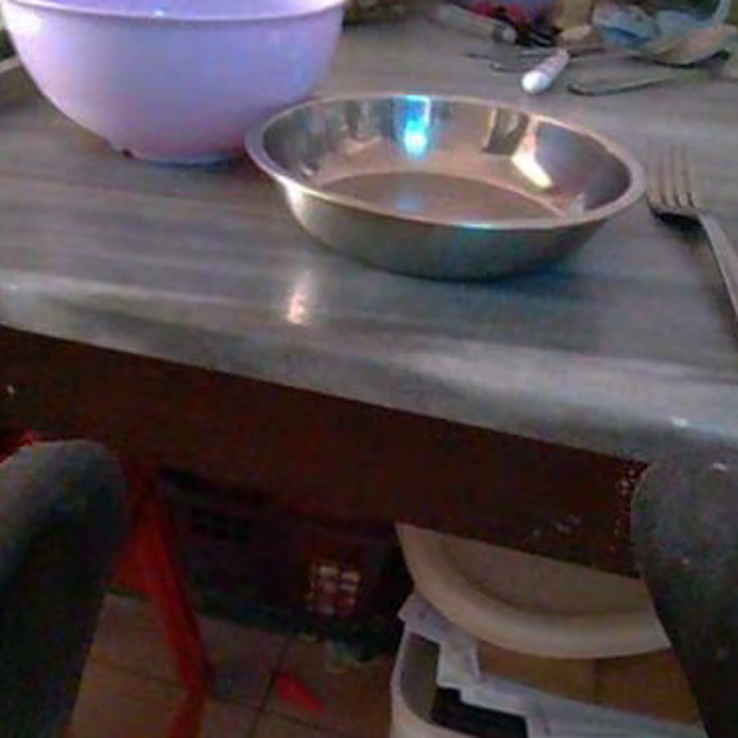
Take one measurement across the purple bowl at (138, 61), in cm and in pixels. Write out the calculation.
Physical span ≈ 12.0 cm
Edges: (23, 61), (328, 61)
Apparent span = 328 − 23 = 305 px
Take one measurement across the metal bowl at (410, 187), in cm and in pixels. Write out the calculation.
Physical span ≈ 12.7 cm
Edges: (280, 187), (641, 187)
Apparent span = 641 − 280 = 361 px
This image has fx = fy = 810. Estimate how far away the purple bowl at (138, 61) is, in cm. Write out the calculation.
Depth = focal length × physical span / apparent span = 810 × 12.0 / 305 = 31.9 cm
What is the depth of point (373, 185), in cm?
32.4
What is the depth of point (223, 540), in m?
0.98
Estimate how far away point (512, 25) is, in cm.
59.4
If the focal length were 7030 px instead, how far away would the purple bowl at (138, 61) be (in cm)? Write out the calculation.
Depth = focal length × physical span / apparent span = 7030 × 12.0 / 305 = 276.6 cm
